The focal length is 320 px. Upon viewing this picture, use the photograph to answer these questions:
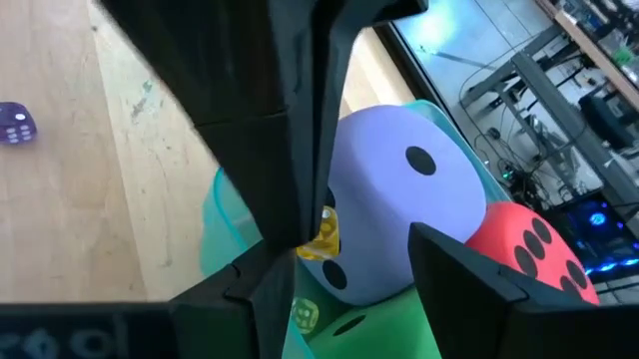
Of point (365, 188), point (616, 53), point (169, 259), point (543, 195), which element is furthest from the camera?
point (543, 195)

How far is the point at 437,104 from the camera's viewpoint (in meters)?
0.354

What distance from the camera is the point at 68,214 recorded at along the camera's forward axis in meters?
0.147

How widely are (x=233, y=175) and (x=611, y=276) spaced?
249.9 centimetres

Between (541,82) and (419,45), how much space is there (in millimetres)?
915

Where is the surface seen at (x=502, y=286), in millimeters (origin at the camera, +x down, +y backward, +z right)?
(21, -63, 36)

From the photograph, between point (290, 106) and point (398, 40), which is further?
point (398, 40)

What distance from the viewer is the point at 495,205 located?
189 mm

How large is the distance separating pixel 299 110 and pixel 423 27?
3.127m

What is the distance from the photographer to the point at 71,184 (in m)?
0.154

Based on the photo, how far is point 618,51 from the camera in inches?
71.46

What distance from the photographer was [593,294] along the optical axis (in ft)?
0.593

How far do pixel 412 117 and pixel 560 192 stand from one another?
9.088ft

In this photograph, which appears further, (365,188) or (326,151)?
(365,188)

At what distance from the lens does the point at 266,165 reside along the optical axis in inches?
3.23

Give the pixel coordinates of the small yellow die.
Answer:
(321, 239)

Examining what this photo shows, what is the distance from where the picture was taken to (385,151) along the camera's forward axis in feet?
0.494

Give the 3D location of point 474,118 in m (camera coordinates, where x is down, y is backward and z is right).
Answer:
(-0.467, -2.388, 1.147)
